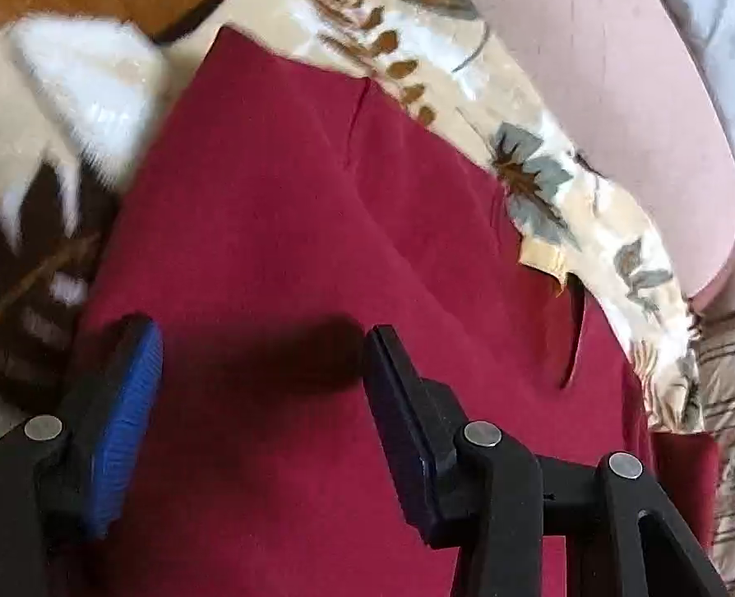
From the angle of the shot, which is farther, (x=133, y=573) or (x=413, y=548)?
(x=413, y=548)

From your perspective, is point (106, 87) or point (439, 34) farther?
point (439, 34)

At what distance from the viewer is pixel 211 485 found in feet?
0.348

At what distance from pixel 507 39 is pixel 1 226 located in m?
0.372

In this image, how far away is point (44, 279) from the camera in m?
0.096

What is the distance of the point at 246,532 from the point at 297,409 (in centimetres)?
3.3

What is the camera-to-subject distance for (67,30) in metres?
0.104

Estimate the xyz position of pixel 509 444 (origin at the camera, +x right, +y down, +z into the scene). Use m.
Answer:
(0.025, 0.026, 0.084)

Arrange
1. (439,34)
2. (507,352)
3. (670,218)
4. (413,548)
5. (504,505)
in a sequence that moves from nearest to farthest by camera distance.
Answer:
(504,505), (413,548), (507,352), (439,34), (670,218)

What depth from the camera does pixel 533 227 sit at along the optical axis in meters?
0.300

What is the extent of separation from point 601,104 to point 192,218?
40.7cm

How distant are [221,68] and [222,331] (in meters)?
0.077

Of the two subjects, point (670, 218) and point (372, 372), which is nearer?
point (372, 372)

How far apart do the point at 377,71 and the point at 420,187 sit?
0.078 meters

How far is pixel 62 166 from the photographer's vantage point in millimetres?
103

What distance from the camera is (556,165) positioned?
390 millimetres

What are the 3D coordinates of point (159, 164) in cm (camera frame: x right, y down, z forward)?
(-5.2, -3.3, 11.7)

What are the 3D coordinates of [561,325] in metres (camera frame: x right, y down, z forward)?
(0.115, 0.019, 0.286)

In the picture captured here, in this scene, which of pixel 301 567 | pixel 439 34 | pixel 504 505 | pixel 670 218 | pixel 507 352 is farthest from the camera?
pixel 670 218

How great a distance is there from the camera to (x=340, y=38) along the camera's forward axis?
0.225 meters

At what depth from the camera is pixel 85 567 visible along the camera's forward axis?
85 millimetres

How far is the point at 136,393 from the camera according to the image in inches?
3.51

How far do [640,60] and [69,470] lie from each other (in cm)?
50.0
